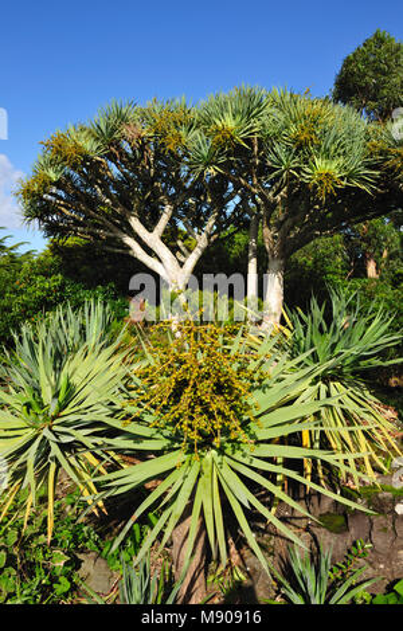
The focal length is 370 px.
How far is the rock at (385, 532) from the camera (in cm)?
318.3
